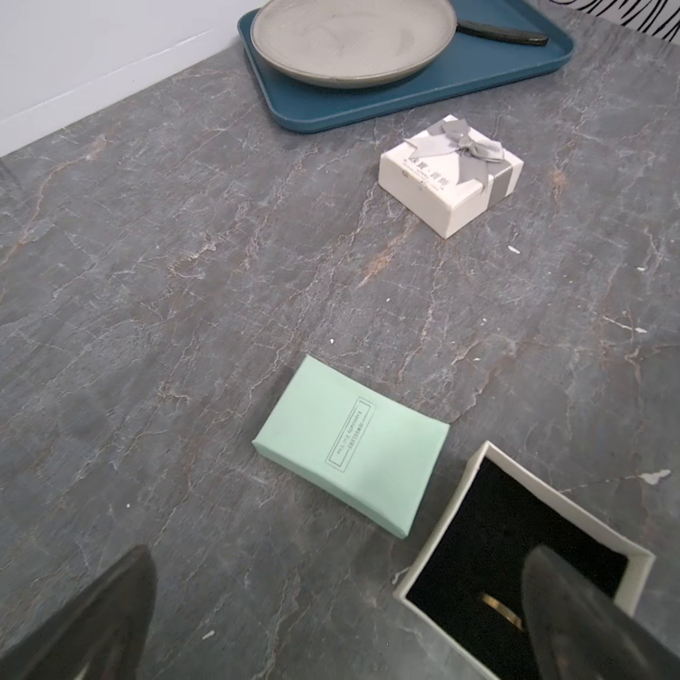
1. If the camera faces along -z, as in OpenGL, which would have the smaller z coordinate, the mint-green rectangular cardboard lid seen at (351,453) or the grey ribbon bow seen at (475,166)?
the grey ribbon bow
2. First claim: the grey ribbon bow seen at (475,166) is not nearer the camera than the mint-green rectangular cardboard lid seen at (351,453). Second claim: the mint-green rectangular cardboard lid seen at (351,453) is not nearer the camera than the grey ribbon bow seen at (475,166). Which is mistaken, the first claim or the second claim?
the second claim
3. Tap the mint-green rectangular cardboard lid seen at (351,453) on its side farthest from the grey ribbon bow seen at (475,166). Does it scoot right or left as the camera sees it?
right
